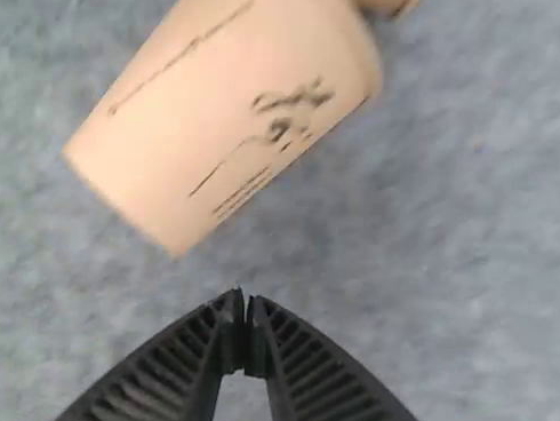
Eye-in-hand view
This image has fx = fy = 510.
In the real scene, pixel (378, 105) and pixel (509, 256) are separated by 9.1 cm, point to point.
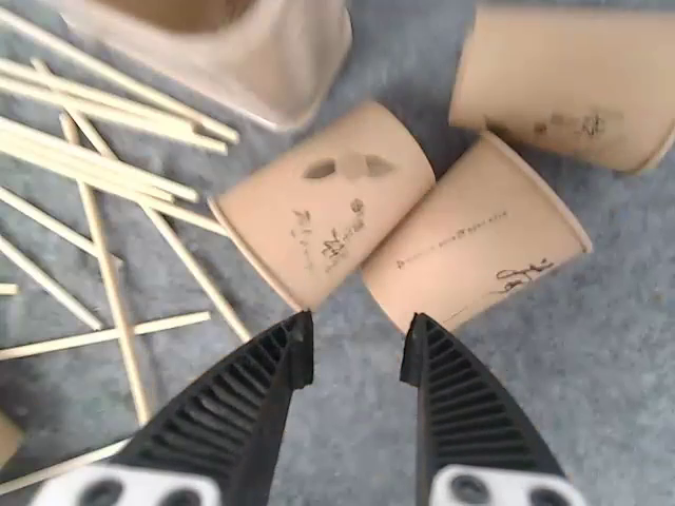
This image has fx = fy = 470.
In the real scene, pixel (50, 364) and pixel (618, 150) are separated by 30.9 cm, point to point.
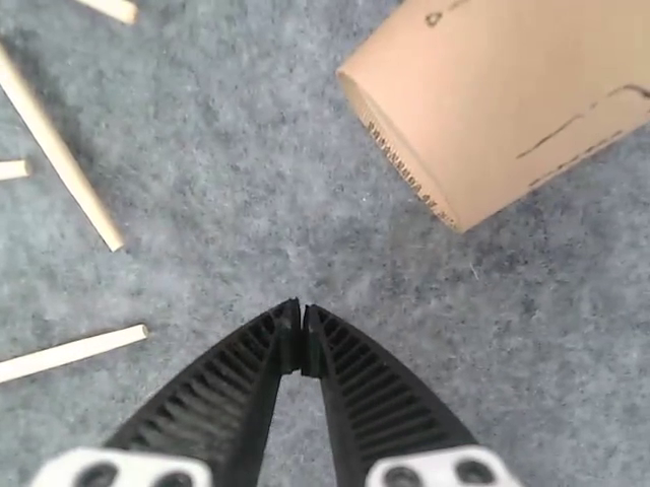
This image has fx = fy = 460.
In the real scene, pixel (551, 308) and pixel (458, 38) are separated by 9.9 cm, point to point.
